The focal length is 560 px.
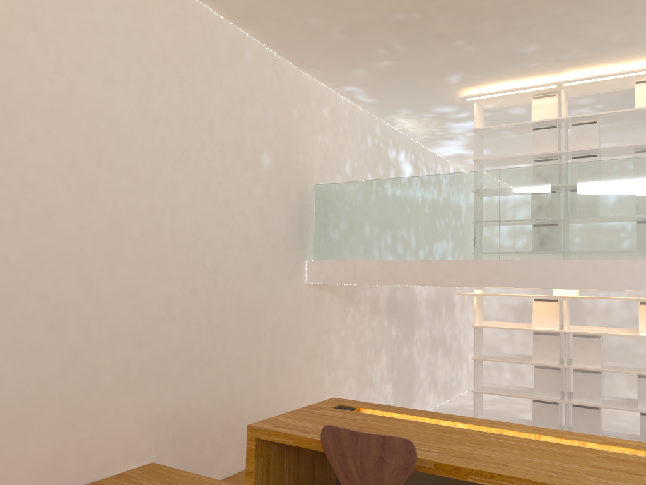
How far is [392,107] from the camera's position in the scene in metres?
6.52

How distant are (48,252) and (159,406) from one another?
1.34 metres

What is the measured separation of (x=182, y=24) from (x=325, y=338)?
3258 mm

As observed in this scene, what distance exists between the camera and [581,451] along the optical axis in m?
2.17

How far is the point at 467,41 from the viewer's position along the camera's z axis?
475cm

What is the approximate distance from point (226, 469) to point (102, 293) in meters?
1.86

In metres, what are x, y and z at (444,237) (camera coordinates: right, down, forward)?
(1.06, -0.04, 4.89)

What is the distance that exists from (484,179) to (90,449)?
358 cm

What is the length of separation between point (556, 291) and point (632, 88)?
83.9 inches

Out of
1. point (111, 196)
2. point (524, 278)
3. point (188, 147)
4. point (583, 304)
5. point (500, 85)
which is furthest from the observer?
point (583, 304)

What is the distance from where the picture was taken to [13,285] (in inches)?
118

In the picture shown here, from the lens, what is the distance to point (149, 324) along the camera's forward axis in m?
3.79

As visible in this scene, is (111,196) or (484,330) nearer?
(111,196)

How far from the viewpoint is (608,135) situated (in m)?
7.47

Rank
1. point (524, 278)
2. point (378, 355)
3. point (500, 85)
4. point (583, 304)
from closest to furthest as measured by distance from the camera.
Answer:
point (524, 278) → point (500, 85) → point (378, 355) → point (583, 304)

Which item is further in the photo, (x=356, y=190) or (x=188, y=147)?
(x=356, y=190)

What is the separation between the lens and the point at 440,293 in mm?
8758

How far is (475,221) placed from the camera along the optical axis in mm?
4756

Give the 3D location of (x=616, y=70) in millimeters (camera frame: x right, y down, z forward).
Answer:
(2764, -1618, 5266)

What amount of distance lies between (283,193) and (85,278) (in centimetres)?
219

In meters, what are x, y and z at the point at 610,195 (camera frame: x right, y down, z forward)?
(2.18, -0.36, 4.24)

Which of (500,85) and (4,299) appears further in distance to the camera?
(500,85)

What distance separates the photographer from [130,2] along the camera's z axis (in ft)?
12.2
